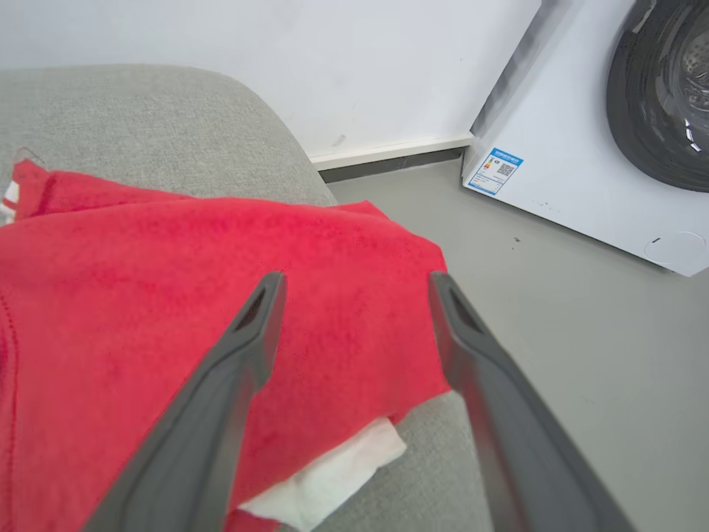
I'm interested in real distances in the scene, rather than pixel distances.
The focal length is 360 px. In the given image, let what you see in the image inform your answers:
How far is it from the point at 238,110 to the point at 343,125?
400mm

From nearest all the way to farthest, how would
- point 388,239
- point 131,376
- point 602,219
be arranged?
point 131,376 < point 388,239 < point 602,219

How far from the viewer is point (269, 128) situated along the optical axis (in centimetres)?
30.1

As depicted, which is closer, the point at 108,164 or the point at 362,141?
the point at 108,164

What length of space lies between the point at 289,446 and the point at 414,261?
0.355 ft

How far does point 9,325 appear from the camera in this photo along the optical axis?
0.129m

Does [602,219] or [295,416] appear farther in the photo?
[602,219]

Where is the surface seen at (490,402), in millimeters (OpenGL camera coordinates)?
(26, -26, -70)

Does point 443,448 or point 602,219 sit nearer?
point 443,448

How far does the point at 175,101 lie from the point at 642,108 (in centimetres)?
74.5

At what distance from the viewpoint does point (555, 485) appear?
56mm

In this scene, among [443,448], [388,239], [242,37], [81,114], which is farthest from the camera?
[242,37]

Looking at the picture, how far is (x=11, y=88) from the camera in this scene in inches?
9.06

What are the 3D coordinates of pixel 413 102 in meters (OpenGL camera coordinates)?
(0.115, 0.322, -0.707)

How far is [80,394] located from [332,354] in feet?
0.303

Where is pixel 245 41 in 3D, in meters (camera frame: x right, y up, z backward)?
(-0.144, 0.296, -0.469)

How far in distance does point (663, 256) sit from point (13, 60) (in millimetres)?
1237

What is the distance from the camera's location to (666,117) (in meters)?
0.620

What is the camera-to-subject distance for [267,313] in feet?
0.294

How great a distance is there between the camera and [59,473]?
108mm

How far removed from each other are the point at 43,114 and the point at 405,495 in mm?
300

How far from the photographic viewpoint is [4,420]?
0.113 m

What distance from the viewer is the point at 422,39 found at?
0.602 m
